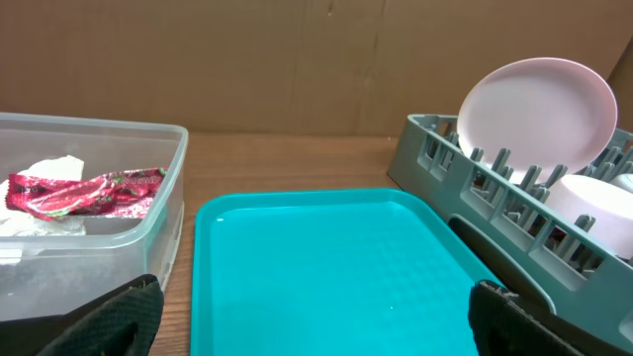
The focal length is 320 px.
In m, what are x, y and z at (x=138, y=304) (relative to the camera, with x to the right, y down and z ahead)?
(-0.047, 0.033, 0.083)

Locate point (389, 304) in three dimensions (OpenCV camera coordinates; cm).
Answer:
(6.9, 12.0, 30.8)

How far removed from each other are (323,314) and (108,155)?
274 millimetres

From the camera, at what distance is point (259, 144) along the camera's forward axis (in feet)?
1.901

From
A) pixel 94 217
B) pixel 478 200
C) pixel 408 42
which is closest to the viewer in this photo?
pixel 94 217

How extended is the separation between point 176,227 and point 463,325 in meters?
0.291

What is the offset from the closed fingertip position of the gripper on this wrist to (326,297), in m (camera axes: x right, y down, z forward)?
(0.010, 0.078, 0.210)

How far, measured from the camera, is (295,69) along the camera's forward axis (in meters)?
0.578

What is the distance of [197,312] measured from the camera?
257 mm

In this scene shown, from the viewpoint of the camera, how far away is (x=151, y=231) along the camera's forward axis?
0.696 ft

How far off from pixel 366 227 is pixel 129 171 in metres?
0.273

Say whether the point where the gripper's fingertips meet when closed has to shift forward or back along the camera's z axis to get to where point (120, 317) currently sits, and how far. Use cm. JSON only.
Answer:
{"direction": "back", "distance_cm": 2.0}

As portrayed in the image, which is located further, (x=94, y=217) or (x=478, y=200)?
(x=478, y=200)

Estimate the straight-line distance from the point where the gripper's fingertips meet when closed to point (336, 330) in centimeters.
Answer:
20.5

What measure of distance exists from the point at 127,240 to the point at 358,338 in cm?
19.6

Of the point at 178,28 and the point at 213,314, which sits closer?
the point at 213,314

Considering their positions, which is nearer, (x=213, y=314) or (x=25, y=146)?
(x=213, y=314)

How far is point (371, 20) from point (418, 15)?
0.306 feet

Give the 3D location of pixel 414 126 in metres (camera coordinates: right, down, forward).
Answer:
(0.151, -0.083, 0.497)

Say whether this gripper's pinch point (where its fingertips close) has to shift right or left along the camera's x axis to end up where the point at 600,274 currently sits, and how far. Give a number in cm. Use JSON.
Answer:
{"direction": "right", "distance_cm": 23.6}

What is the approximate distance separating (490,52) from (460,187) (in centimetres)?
41.2

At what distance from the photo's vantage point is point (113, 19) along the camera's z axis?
1.556 feet

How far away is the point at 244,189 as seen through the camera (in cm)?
44.8

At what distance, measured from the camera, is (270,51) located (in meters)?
0.552

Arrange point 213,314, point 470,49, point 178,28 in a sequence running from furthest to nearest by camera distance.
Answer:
point 470,49 > point 178,28 > point 213,314

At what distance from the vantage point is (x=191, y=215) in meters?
0.384

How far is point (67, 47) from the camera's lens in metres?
0.479
